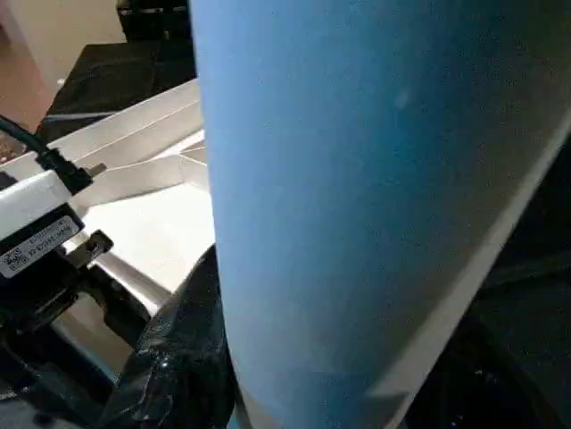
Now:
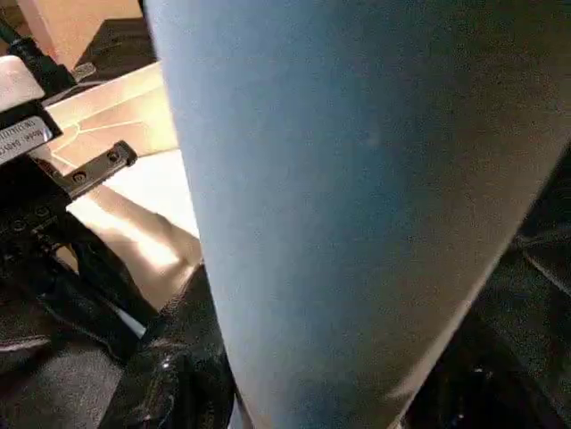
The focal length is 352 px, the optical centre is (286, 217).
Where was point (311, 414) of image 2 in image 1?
out of view
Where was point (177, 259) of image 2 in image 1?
[158, 309]
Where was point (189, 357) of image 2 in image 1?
on the gripper
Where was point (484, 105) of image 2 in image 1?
on the gripper
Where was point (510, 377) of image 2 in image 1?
on the gripper
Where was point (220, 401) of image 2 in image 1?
on the gripper
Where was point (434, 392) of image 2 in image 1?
on the gripper
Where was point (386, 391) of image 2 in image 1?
on the gripper
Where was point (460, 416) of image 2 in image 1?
on the gripper
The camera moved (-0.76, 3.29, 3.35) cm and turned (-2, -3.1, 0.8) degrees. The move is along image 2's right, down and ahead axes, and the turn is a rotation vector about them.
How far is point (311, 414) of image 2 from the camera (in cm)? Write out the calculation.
In image 1: out of view, so can't triangulate
Estimated depth ≈ 7.3 cm
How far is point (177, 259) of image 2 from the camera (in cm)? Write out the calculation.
In image 1: (158, 309)
Lens distortion: small
Corrected for the turn = (158, 309) rotated by (2, 3.1, -0.8) degrees = (181, 296)
Parallax in y = 296 − 259 = 37 px
Pixels from centre = 296 − 217 = 79 px
Depth = (focal length × move down − pixels from centre × move ahead) ÷ parallax = (352 × 3.29 − 79 × 3.35) ÷ 37 = (1158.08 − 264.65) ÷ 37 = 893.43 ÷ 37 = 24.1 cm
